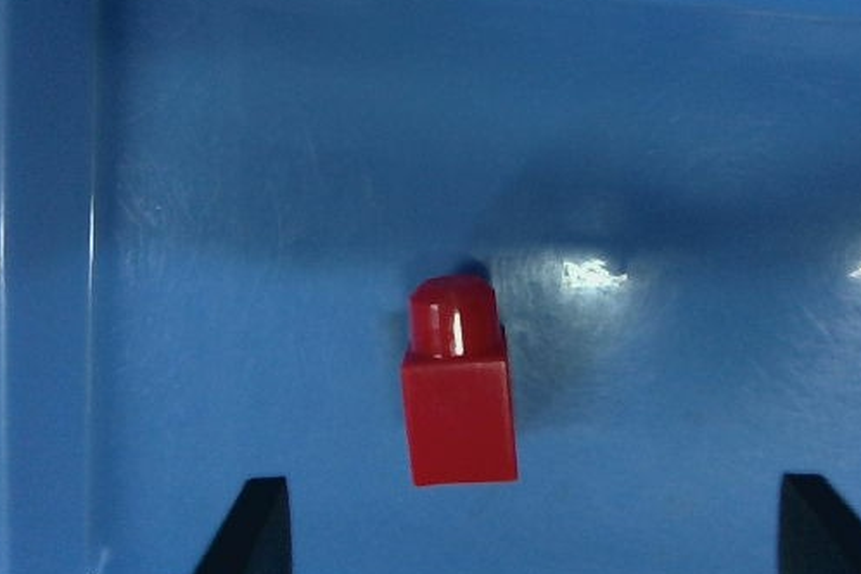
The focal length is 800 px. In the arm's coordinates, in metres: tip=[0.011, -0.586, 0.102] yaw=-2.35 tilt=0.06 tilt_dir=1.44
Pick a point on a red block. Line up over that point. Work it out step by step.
Red block: pixel (455, 367)
Going straight down, the gripper lands at: (530, 334)
Gap right in the picture ≈ -0.022 m
Gap up in the picture ≈ 0.002 m
Picture right, in the arm's axes = (cos(yaw), sin(yaw)) = (cos(-2.35), sin(-2.35)) = (-0.703, -0.711)
Picture up, in the arm's axes = (-sin(yaw), cos(yaw)) = (0.711, -0.703)
Move = gap right · picture right + gap up · picture up = -0.022 · (-0.703, -0.711) + 0.002 · (0.711, -0.703) = (0.017, 0.014) m
Goal = tip + move = (0.011, -0.586) + (0.017, 0.014) = (0.028, -0.572) m
Length of the move = √(0.017² + 0.014²) = 0.022 m
Lined up to begin with (within 0.02 m)? 0.022 ≥ 0.02, so no
